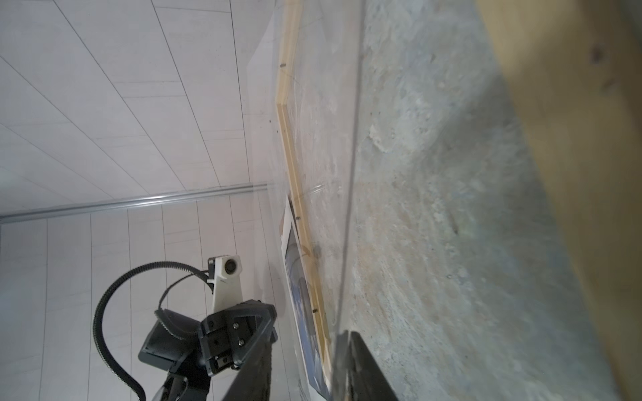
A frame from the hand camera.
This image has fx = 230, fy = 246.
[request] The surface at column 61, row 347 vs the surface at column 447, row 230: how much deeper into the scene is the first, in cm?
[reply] Roughly 64 cm.
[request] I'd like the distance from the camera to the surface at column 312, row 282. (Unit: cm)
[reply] I'd say 37 cm.
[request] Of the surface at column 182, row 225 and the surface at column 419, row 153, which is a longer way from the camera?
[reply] The surface at column 182, row 225, it's more distant.
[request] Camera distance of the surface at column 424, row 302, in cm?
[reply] I'd say 13 cm.
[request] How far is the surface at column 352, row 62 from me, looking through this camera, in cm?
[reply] 16 cm from the camera.
